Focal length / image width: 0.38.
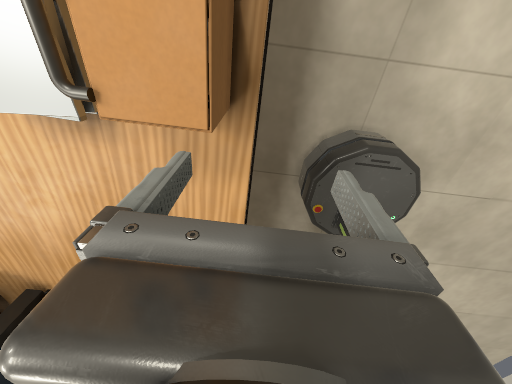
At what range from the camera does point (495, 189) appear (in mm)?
1209

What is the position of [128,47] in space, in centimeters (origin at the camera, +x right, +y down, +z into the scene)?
(-10.2, -11.6, 16.8)

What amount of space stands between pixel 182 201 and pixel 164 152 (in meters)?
0.101

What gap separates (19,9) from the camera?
211 mm

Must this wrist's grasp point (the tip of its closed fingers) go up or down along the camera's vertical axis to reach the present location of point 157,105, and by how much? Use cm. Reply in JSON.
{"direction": "up", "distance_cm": 6.4}

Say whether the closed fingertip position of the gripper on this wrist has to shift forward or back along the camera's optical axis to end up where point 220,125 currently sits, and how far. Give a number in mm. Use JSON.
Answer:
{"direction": "forward", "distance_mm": 159}

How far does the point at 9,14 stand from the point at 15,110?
0.356 ft

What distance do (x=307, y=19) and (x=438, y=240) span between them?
1587mm

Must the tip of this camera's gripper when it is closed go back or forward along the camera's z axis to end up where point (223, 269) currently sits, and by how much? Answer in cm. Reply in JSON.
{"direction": "back", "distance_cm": 9.9}

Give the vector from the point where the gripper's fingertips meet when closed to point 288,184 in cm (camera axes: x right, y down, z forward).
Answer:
(18.7, -2.9, 108.3)

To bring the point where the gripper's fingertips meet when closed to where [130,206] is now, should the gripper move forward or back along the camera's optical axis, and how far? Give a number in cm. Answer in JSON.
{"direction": "back", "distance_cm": 6.5}

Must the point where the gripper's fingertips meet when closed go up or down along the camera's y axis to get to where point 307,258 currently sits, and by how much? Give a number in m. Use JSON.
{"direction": "down", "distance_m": 0.037}

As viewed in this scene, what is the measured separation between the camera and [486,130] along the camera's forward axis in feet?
3.385

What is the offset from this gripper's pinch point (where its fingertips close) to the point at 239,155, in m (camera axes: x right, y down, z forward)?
(-0.033, -0.045, 0.185)

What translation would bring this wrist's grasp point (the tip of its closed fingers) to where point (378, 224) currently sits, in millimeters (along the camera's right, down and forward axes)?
(57, 32, -56)

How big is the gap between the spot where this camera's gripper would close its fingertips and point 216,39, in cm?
12.4

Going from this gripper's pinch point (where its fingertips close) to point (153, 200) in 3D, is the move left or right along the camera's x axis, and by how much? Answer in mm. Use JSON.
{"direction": "left", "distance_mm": 57}

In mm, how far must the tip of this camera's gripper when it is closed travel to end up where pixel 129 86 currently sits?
142

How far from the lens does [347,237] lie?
0.078 metres

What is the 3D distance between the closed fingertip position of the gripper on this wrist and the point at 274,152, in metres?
1.000
